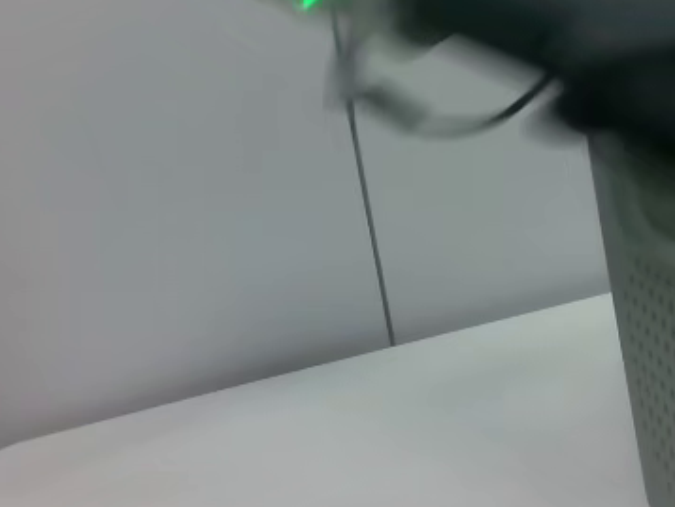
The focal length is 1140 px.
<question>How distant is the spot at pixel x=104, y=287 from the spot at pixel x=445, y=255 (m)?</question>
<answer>~0.25 metres</answer>
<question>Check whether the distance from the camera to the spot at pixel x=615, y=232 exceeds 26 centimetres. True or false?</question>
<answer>True</answer>
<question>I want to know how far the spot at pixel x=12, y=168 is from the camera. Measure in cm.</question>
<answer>~79 centimetres</answer>
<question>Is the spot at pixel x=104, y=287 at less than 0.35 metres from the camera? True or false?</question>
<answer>False</answer>
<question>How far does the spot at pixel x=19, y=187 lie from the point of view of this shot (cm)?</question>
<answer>~79 centimetres</answer>
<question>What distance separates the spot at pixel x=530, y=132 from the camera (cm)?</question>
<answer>~83 centimetres</answer>
